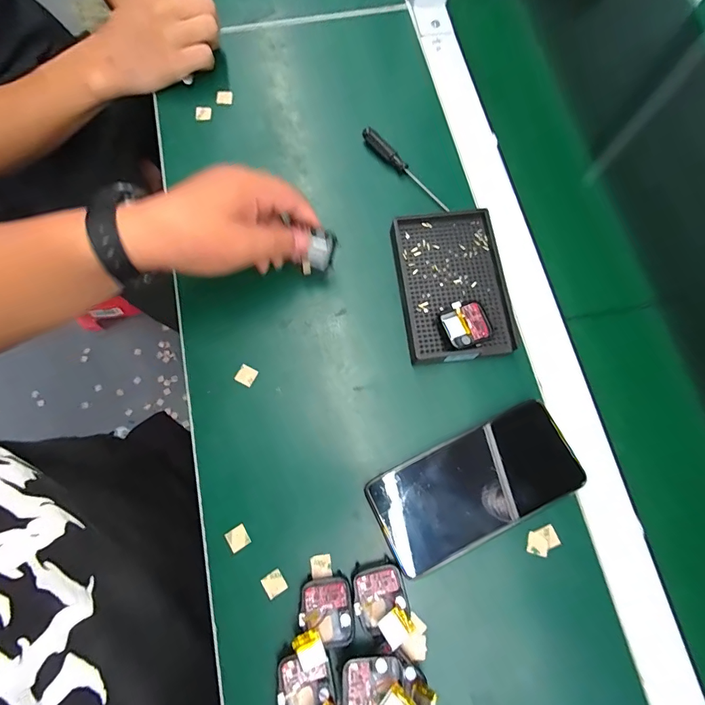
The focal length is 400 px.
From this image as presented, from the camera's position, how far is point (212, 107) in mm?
428

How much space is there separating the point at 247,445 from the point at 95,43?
424 millimetres

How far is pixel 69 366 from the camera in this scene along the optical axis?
3.531ft

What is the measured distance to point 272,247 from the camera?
0.316 metres

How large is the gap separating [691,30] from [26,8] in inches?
37.40

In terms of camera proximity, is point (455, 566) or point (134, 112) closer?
point (455, 566)

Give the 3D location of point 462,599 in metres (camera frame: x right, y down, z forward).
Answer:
(0.083, 0.185, 0.303)

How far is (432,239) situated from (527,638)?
13.03 inches

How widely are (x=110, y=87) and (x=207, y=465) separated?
0.403 metres

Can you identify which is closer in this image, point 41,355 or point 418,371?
point 418,371

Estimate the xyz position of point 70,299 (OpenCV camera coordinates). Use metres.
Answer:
(-0.209, -0.039, 0.300)

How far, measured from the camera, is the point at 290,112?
1.404 ft

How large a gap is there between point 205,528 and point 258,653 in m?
0.095

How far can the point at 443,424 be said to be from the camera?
1.104ft

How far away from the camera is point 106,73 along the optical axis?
0.412m

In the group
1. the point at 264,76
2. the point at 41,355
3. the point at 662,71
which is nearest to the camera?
the point at 264,76

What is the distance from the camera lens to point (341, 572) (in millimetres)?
310

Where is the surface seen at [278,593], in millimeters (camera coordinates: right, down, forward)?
(-56, 183, 306)

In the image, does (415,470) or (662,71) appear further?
(662,71)

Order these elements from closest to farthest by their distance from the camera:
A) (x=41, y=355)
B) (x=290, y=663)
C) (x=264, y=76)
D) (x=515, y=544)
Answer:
1. (x=290, y=663)
2. (x=515, y=544)
3. (x=264, y=76)
4. (x=41, y=355)

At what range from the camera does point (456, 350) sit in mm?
338

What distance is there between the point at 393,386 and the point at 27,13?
71.8 cm

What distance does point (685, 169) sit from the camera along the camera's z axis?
0.707 m
